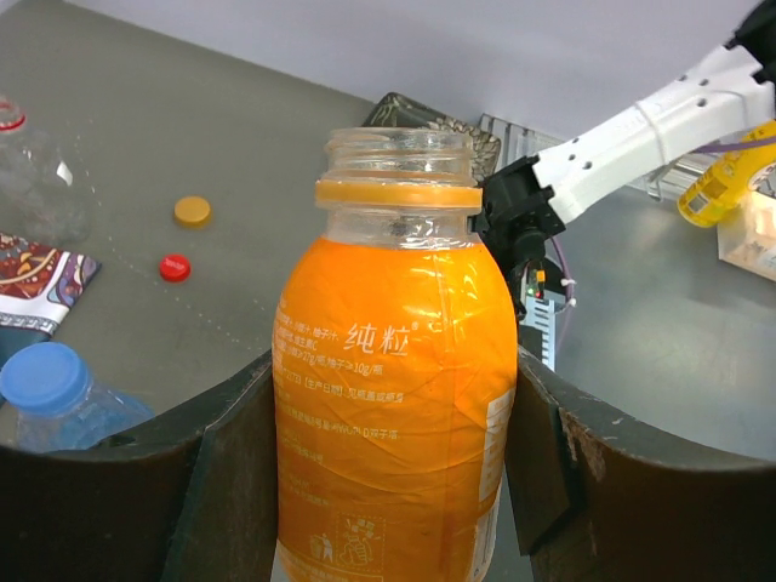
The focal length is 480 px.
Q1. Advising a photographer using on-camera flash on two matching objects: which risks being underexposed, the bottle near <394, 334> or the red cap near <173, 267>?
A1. the red cap

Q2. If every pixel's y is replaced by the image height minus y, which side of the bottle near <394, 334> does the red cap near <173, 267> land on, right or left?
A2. left

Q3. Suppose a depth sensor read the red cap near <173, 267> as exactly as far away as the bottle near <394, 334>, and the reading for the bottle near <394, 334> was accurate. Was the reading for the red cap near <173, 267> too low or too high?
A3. too low

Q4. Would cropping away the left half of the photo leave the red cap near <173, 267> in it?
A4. no

